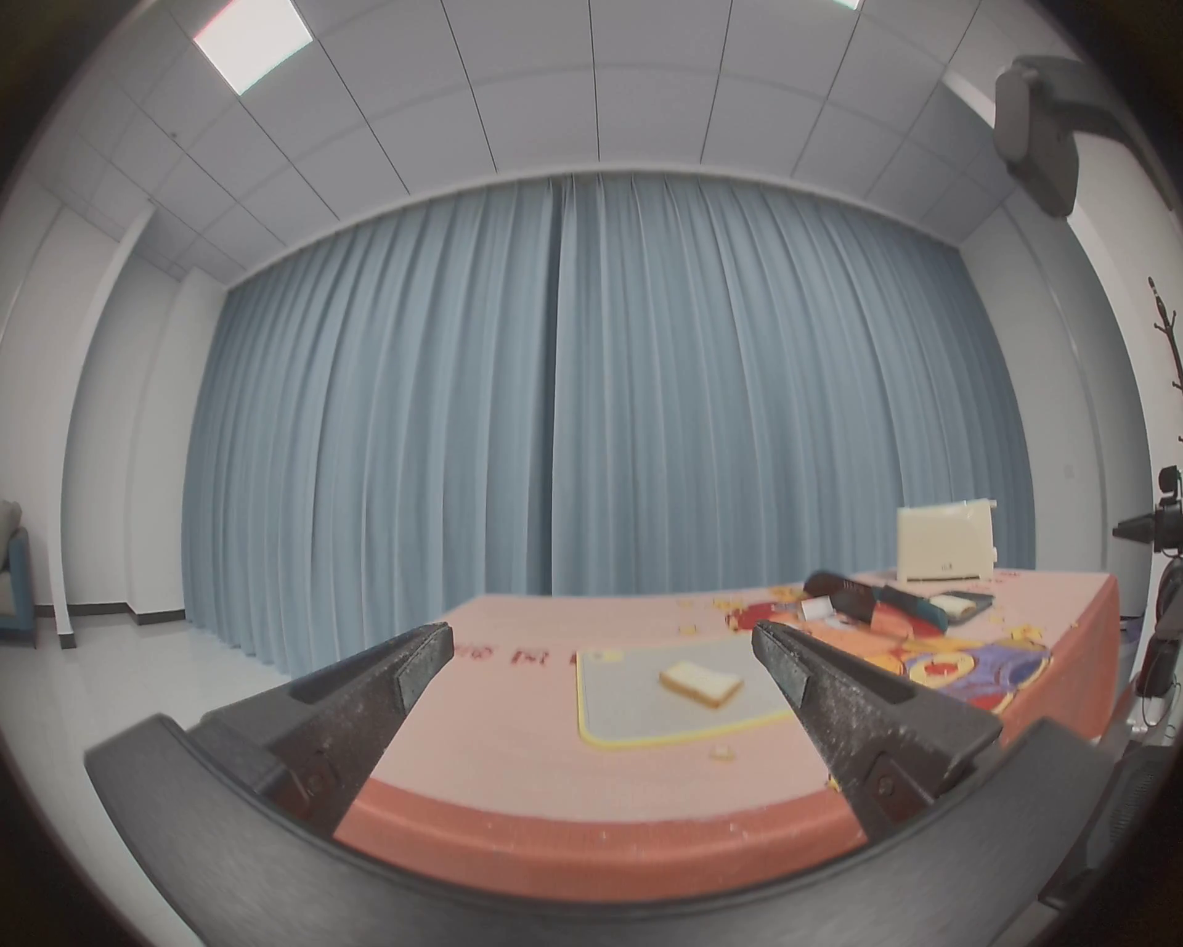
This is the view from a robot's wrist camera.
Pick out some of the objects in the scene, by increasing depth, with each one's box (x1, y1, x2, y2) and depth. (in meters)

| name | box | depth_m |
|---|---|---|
| bread slice | [659, 661, 743, 708] | 0.250 |
| grey cutting board | [579, 635, 791, 749] | 0.256 |
| blue curtain | [183, 176, 1034, 674] | 1.269 |

